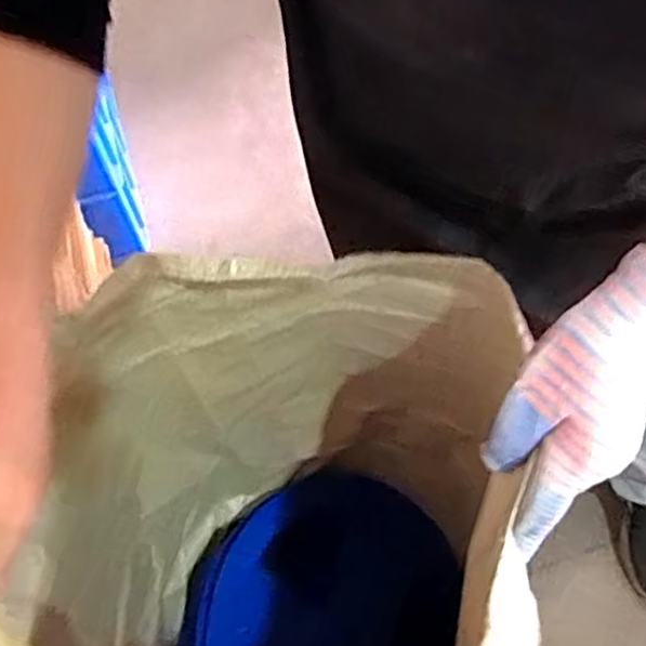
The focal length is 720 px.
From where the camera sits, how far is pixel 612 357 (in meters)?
0.331

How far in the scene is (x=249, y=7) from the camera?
1657 mm

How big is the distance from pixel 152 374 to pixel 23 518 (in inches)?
7.05

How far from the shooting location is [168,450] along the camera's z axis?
2.012ft

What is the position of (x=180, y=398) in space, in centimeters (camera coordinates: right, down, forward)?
(-10.5, 5.9, 56.6)

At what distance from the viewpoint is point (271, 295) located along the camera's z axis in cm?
48.3

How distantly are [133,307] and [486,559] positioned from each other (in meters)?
0.261

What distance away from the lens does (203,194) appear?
1.424 m

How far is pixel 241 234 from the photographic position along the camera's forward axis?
1.405 meters

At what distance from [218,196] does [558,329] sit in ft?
3.787

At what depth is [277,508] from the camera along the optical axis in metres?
0.708

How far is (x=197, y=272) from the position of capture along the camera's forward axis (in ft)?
1.434

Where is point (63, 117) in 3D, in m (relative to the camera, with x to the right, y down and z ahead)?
(-0.121, -0.097, 0.365)

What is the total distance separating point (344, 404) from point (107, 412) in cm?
19.6

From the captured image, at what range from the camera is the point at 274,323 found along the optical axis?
51.5 cm

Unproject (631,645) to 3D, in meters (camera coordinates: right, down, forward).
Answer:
(0.441, 0.459, 0.968)

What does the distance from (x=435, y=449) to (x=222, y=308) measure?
25.7 cm
